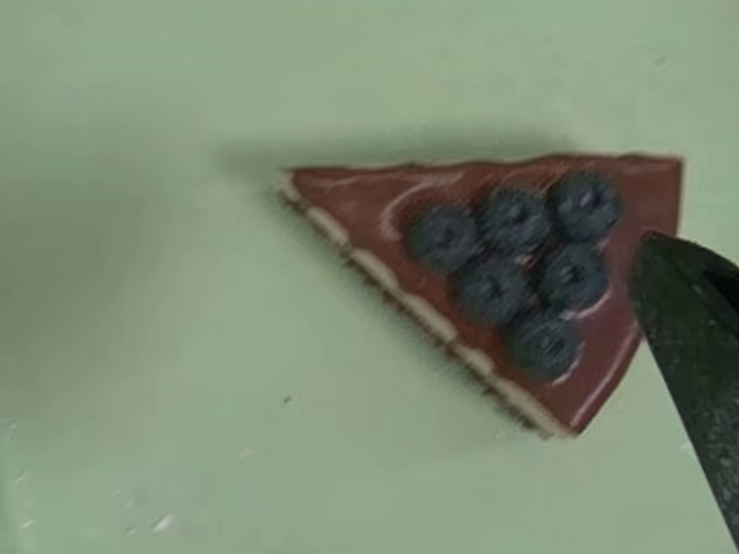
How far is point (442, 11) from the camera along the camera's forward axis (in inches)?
11.10

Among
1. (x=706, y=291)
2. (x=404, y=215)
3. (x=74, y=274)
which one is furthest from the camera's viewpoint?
(x=74, y=274)

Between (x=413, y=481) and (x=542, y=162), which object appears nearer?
(x=542, y=162)

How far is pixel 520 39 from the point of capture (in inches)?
11.18

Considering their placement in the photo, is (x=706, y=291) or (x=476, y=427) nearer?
(x=706, y=291)

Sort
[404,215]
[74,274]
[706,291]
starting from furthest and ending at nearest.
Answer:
[74,274], [404,215], [706,291]

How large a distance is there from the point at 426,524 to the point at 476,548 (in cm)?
1.5

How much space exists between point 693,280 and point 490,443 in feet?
0.56

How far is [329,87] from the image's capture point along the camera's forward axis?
10.95 inches

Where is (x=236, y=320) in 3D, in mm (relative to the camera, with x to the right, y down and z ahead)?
(-38, 12, 274)

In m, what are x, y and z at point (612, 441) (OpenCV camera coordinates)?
(0.064, 0.045, 0.285)

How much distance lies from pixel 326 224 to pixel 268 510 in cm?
8.5

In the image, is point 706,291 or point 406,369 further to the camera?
point 406,369

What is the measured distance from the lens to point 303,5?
0.28 metres

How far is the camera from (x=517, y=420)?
28.2 centimetres

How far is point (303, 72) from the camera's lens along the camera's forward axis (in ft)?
0.91

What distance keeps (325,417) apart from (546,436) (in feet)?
0.20

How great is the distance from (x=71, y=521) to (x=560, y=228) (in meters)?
0.15

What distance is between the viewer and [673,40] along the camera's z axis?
0.947 feet

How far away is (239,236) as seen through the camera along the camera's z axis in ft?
0.90

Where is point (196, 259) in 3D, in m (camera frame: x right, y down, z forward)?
(-0.049, -0.005, 0.273)

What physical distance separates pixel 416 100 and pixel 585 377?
0.09 meters

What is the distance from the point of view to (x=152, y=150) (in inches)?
10.72
